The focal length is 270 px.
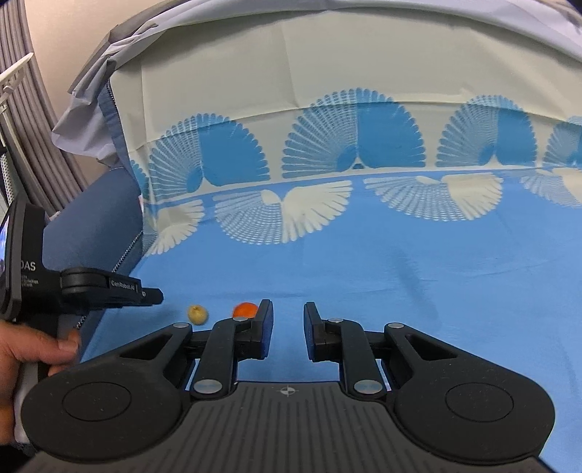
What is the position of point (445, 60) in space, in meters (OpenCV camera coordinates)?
(0.291, -0.342, 0.355)

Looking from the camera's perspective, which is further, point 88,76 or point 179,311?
point 88,76

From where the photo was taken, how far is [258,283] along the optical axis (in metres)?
0.376

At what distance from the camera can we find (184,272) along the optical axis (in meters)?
0.438

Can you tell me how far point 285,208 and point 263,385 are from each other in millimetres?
445

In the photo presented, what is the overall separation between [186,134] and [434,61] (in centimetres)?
50.3

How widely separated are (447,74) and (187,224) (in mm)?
613

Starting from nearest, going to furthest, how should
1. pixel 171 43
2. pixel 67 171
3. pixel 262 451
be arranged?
pixel 262 451
pixel 171 43
pixel 67 171

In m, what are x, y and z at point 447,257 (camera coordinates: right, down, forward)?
(0.211, 0.018, 0.316)

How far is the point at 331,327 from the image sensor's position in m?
0.103

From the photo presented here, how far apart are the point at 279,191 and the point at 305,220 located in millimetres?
106

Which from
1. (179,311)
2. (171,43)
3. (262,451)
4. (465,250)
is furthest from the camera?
(171,43)

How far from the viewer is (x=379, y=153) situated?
0.471 metres

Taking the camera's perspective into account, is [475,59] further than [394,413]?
Yes

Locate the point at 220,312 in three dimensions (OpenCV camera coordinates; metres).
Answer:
(-0.091, 0.092, 0.352)

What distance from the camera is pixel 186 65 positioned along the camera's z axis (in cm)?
42.2

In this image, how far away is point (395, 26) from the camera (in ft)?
1.124

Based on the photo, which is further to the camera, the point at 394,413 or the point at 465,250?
the point at 465,250

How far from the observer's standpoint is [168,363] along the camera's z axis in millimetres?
68

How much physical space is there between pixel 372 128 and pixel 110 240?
20.97 inches

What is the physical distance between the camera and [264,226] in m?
0.475

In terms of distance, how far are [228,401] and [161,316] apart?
0.369 m

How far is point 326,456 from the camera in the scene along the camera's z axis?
0.121ft
